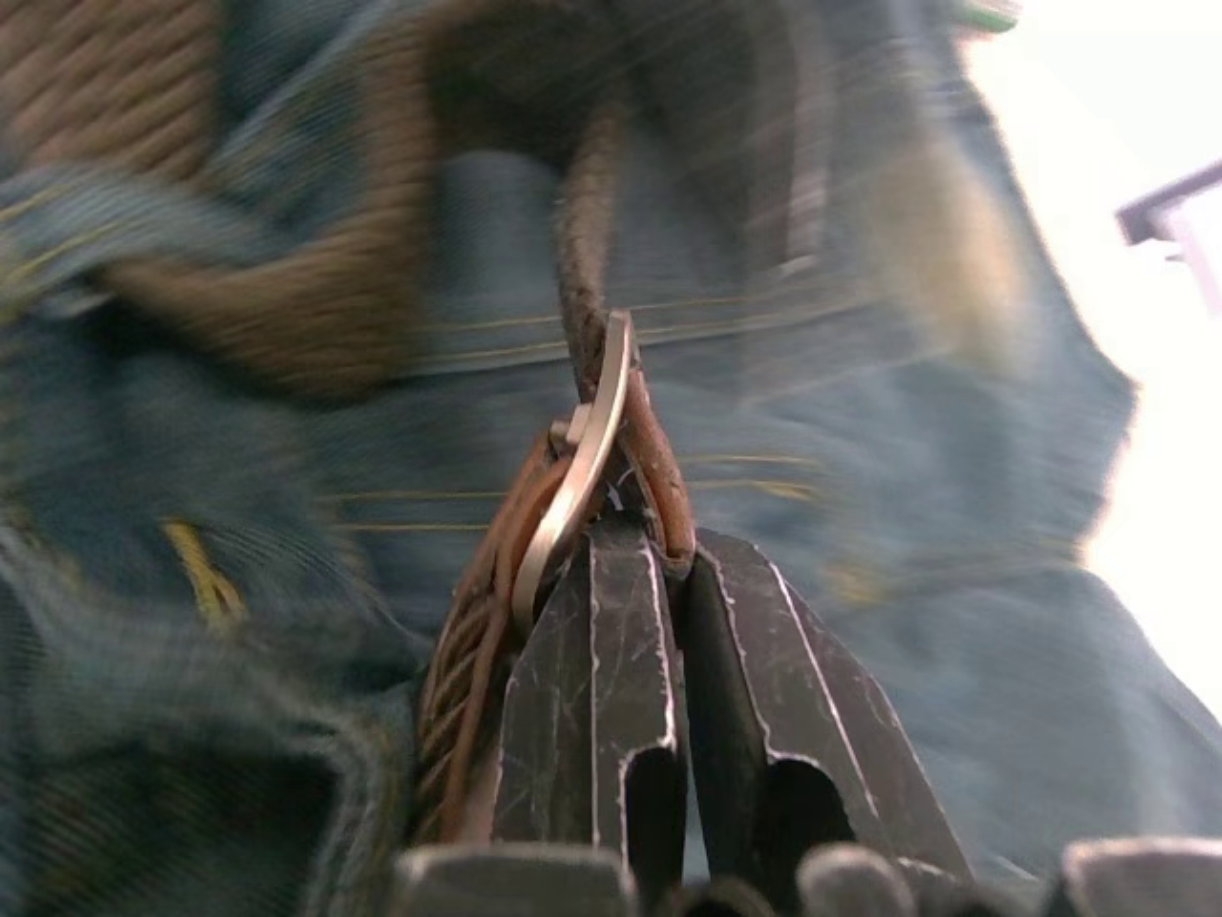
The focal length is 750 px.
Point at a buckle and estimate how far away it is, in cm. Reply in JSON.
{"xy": [583, 438], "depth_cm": 8.9}
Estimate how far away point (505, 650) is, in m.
0.09
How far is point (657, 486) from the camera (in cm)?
8.9
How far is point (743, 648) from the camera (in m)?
0.07
